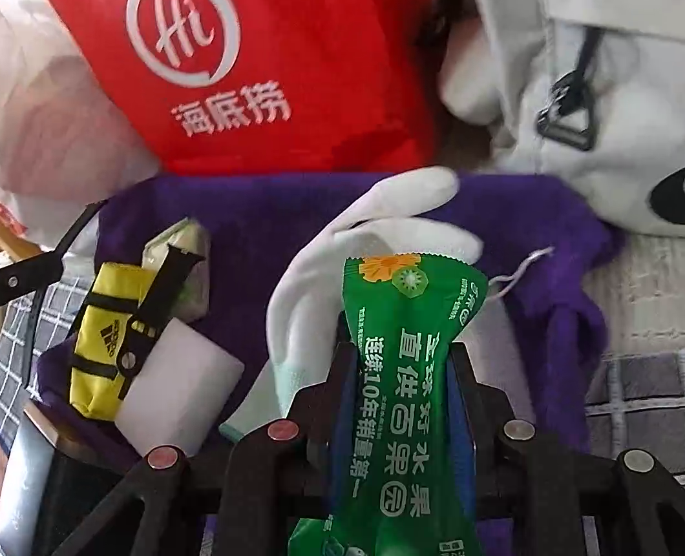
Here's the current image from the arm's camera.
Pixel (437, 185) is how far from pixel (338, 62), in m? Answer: The distance separating pixel (338, 62) and pixel (437, 185) is roughly 0.085m.
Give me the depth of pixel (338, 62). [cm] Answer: In camera coordinates, pixel (338, 62) has a depth of 18.4cm.
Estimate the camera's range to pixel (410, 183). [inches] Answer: The range from the camera to pixel (410, 183) is 6.6in.
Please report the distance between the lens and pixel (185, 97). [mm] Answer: Pixel (185, 97) has a depth from the camera of 231mm.
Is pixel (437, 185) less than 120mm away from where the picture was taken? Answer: No.
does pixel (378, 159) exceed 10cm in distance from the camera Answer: Yes.
